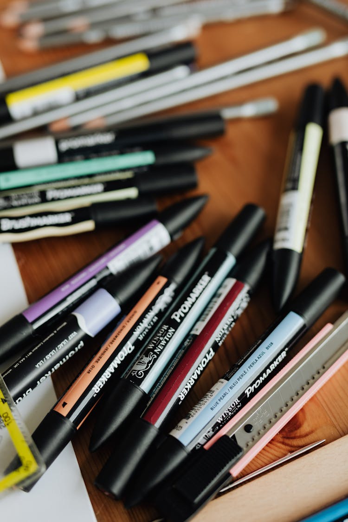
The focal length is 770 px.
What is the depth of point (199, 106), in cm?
47.0
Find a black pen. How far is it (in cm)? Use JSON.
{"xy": [297, 195], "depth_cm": 41.0}
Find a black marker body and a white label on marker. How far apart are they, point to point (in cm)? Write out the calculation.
Black marker body: pixel (114, 354), depth ≈ 36.3 cm
White label on marker: pixel (35, 152), depth ≈ 42.4 cm
Difference in the image plane ≈ 11.4 cm
Depth difference = 42.4 − 36.3 = 6.1 cm
Total distance = √(difference in the image plane² + depth difference²) = √(11.4² + 6.1²) = 12.9 cm
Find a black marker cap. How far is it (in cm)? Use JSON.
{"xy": [126, 458], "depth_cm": 33.9}
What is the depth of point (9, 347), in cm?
36.5
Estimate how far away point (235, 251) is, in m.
0.393
